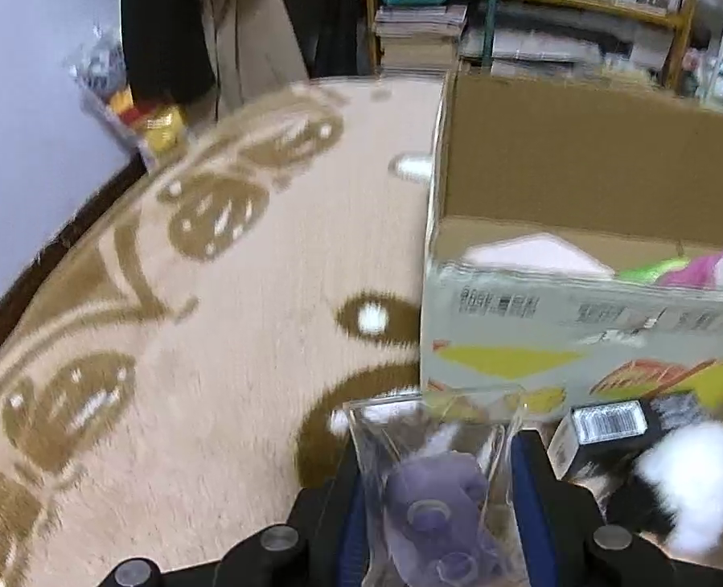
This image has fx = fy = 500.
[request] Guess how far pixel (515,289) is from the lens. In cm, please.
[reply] 14.8 centimeters.
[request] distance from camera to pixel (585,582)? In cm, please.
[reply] 6.2 centimeters.
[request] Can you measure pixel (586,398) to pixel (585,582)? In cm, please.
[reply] 15.1 centimeters.
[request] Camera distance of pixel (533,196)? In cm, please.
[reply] 29.0 centimeters.
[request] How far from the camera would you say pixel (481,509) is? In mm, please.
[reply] 110 millimeters.
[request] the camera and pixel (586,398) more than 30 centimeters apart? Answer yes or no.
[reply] No.
